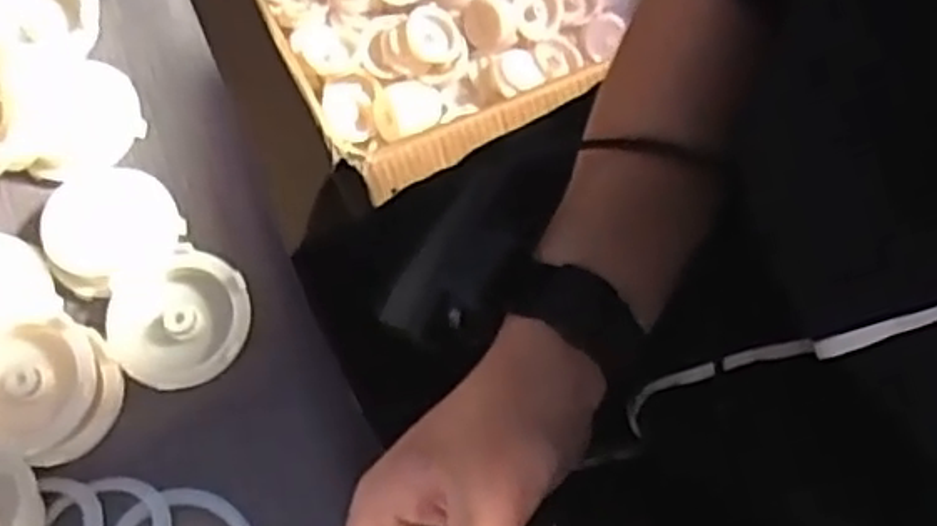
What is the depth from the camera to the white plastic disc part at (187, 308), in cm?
37.3
